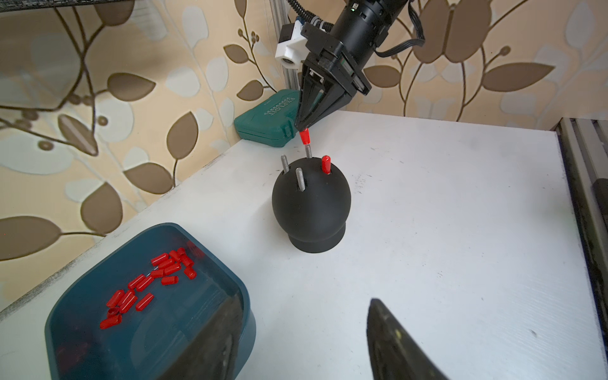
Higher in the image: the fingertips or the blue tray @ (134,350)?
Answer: the fingertips
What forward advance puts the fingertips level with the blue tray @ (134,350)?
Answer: 9.1 cm
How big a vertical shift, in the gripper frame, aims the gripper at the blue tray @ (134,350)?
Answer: down by 20.4 cm
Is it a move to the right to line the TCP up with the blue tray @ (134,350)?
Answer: no
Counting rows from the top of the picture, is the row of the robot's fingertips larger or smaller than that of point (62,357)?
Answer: smaller
